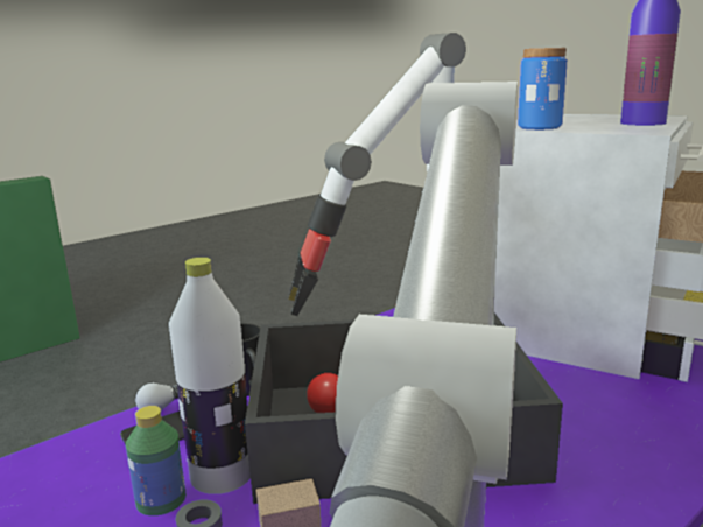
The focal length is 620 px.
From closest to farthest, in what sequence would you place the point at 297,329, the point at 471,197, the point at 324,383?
the point at 471,197
the point at 324,383
the point at 297,329

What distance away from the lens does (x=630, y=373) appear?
1081 mm

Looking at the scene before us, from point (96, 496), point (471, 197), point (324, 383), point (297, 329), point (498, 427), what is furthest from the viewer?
point (297, 329)

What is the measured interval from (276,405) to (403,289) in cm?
74.7

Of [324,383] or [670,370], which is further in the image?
[670,370]

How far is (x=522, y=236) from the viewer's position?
1110mm

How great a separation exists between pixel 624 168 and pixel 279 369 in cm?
65.3

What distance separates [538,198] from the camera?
1077 millimetres

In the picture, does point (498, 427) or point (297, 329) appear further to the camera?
point (297, 329)

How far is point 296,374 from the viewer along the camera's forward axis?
1.066m

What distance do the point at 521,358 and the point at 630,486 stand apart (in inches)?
8.39

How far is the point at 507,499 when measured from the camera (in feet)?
2.608

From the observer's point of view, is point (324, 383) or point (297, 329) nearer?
point (324, 383)

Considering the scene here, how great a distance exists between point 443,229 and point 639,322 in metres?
0.831

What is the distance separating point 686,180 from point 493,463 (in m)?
1.167

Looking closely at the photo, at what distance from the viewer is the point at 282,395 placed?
1.051 m

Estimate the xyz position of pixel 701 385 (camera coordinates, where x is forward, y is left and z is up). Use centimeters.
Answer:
(105.0, -59.0, -20.5)

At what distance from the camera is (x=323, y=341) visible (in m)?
1.050

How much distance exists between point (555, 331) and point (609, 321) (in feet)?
0.314

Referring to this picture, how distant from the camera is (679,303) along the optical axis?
1019mm

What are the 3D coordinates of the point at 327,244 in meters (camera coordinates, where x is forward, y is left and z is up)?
(1.039, 0.041, 0.032)

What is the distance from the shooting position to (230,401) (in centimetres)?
79.0

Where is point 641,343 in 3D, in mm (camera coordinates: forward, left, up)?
(1056, -493, -136)
